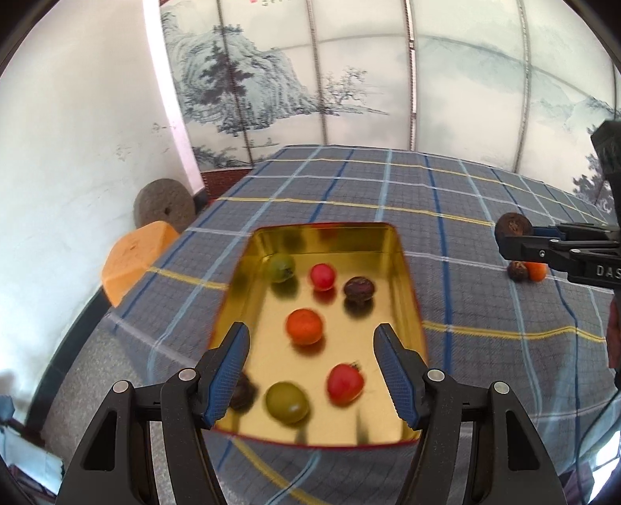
The depth gap between the spot at pixel column 428, row 115 and the farther round millstone seen at column 163, row 203 is 577 millimeters.
The tin seen at column 403, row 264 sits 234 millimeters from the camera.
From where the picture was taken, the painted landscape screen seen at column 348, row 87 is about 905 millimeters away.
Behind the spot at pixel column 243, row 211, at a greater camera distance, sits the spot at pixel column 248, row 64, by 548 millimeters.
Along the camera's viewing axis, the bench seen at column 447, row 217 is 359 millimeters out.
The depth of the spot at pixel column 147, row 141 is 1196 millimeters.
The distance from the camera to the spot at pixel column 225, row 127 comes out to 1295 millimeters.
The depth of the spot at pixel column 329, row 333 is 233 millimeters.
